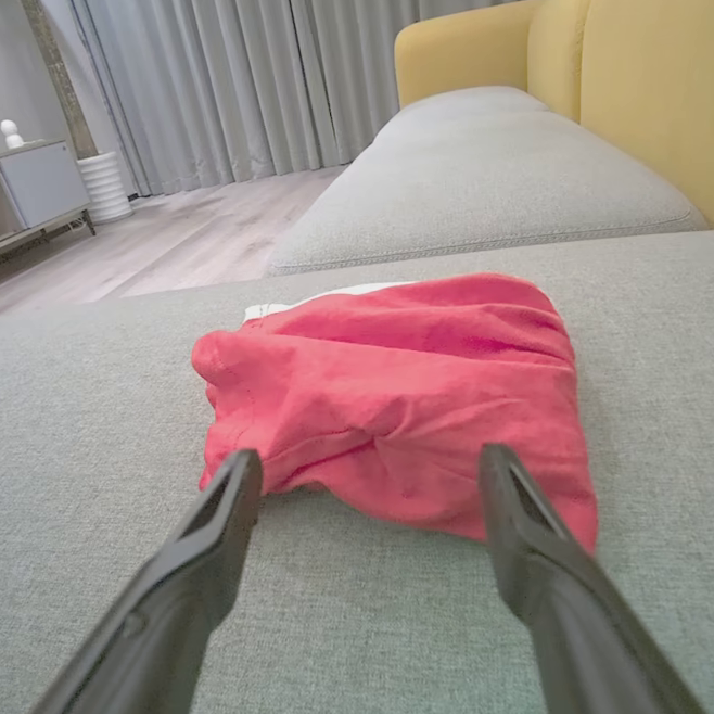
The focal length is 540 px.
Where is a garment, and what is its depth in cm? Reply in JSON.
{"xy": [368, 385], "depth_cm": 18.6}
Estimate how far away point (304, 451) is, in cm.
19.1
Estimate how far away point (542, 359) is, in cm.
21.2
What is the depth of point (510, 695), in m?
0.158
